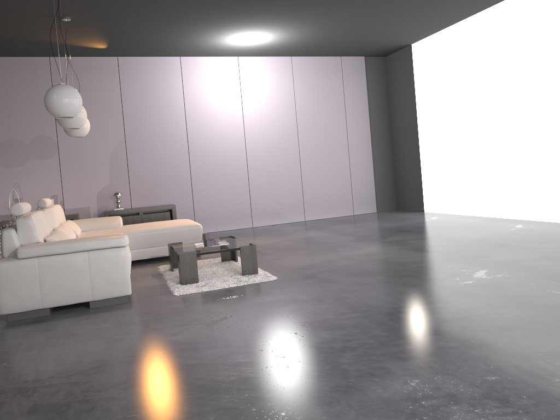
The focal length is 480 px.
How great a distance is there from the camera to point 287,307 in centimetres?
333

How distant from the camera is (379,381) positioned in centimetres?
206

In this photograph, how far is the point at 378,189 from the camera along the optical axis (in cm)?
938

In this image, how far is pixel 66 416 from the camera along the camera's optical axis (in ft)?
6.51

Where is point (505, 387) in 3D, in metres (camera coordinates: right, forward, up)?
(0.89, 1.92, -0.80)

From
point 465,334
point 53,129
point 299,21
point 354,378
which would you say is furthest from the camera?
point 53,129

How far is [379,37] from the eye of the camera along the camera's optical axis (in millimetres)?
7960

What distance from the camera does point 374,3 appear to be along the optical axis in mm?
6265

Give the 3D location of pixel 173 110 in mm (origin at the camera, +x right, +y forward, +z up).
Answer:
(-1783, 8078, 1256)

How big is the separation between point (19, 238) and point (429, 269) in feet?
10.9

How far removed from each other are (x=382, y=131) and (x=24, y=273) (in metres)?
7.23

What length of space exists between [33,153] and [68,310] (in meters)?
4.47

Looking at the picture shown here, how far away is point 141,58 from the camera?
7913mm

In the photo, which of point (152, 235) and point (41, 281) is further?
point (152, 235)

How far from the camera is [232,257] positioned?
17.4 feet

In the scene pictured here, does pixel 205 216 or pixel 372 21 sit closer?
pixel 372 21

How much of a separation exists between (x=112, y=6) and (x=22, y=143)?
117 inches

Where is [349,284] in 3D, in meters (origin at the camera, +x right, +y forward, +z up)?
(0.54, 3.81, -0.78)

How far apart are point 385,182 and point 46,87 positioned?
6148mm

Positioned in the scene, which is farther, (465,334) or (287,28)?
(287,28)

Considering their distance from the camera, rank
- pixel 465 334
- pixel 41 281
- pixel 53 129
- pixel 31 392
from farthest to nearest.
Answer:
pixel 53 129 > pixel 41 281 > pixel 465 334 > pixel 31 392

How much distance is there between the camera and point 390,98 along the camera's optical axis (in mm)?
9406

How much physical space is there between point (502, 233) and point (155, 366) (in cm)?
453
